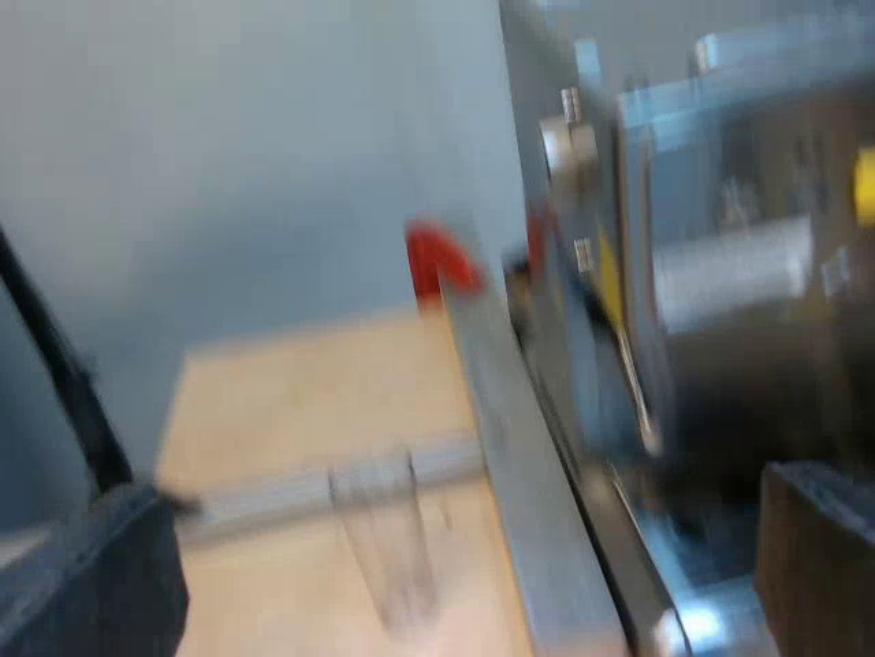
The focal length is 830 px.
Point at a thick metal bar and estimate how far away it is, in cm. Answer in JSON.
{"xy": [561, 581], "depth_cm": 48.8}
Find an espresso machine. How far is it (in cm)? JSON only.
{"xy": [693, 314], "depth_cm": 36.1}
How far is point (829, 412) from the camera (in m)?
0.533
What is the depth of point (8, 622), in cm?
8.1
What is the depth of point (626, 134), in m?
0.321
